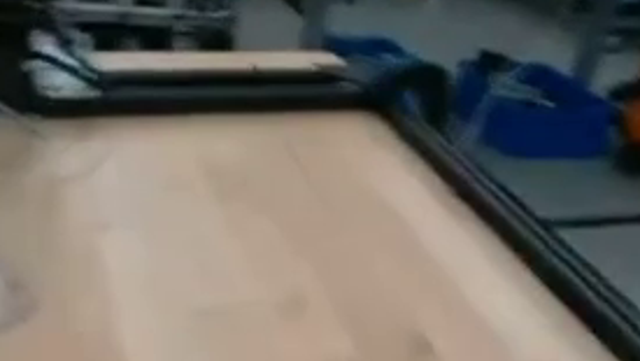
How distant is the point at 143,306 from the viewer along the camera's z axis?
1.516 feet

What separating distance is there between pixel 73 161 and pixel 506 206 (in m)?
0.356

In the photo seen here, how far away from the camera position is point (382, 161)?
68.9 centimetres

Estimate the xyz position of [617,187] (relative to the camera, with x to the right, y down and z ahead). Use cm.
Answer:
(97.1, 3.1, 255.4)

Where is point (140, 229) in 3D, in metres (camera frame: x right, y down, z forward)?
(-0.131, 0.036, 0.540)

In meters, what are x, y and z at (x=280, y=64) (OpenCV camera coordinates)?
(-0.045, -0.124, 0.840)

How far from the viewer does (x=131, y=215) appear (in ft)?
1.831

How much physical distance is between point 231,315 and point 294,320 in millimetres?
40

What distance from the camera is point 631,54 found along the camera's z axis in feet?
10.954

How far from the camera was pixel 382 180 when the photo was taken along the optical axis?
65.6cm

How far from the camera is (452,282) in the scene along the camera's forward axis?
0.529m

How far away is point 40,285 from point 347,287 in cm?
20.2

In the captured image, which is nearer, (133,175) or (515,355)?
(515,355)

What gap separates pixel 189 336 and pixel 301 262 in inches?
4.49

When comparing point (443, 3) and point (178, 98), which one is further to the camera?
point (443, 3)

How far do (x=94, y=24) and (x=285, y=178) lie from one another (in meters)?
1.661

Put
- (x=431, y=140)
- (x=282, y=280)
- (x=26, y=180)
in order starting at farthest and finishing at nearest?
1. (x=431, y=140)
2. (x=26, y=180)
3. (x=282, y=280)

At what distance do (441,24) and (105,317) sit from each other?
3.287m

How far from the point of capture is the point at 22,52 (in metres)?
0.669

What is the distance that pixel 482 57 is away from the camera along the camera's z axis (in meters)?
2.975

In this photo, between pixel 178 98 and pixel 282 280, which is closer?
pixel 282 280

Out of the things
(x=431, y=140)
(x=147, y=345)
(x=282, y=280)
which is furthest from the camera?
(x=431, y=140)

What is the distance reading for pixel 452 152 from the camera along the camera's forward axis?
0.692m
